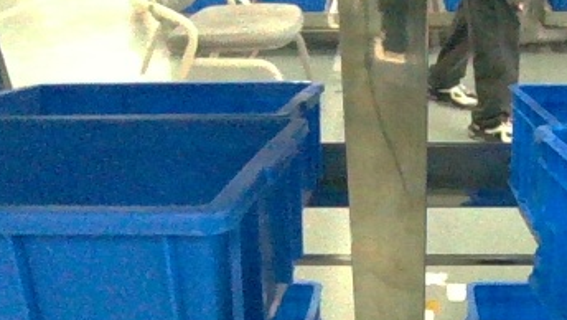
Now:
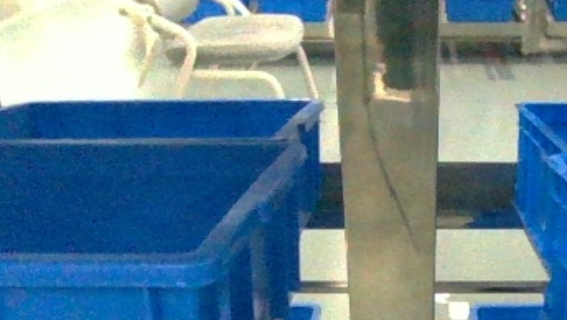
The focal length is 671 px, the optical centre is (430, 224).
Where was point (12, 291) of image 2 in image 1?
[42, 239]
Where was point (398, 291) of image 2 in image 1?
[394, 225]
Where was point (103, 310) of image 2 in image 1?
[125, 258]
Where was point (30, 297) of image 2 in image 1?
[59, 245]
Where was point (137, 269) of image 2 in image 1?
[157, 219]
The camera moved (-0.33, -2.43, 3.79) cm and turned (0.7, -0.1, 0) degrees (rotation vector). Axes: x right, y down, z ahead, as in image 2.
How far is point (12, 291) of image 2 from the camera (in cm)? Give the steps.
In image 1: (42, 239)
Lens distortion: small
Corrected for the turn = (42, 239) rotated by (-0.7, 0.1, 0) degrees = (43, 247)
Disparity in y = 247 − 291 = -44 px
Pixels from centre = 247 − 224 = 23 px
Depth = (focal length × move down − pixels from centre × move ahead) / disparity = (671 × (-2.43) − 23 × 3.79) / (-44) = (-1630.53 − 87.17) / (-44) = -1717.7 / (-44) = 39.0 cm
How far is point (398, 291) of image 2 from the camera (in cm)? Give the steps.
In image 1: (394, 225)
Lens distortion: small
Corrected for the turn = (394, 225) rotated by (-0.7, 0.1, 0) degrees = (395, 233)
Disparity in y = 233 − 291 = -58 px
Pixels from centre = 233 − 224 = 9 px
Depth = (focal length × move down − pixels from centre × move ahead) / disparity = (671 × (-2.43) − 9 × 3.79) / (-58) = (-1630.53 − 34.11) / (-58) = -1664.64 / (-58) = 28.7 cm
